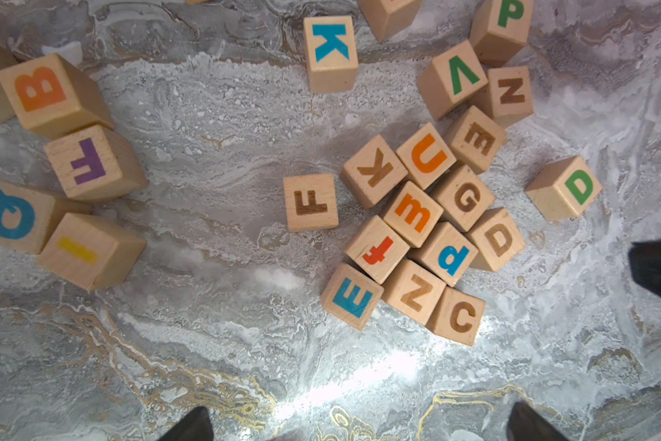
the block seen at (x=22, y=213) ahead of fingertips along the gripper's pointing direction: 0.083 m
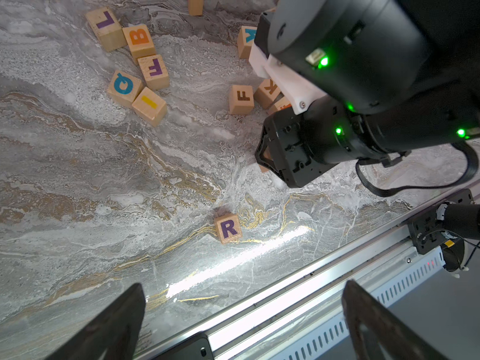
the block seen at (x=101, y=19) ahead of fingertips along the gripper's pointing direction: 0.235 m
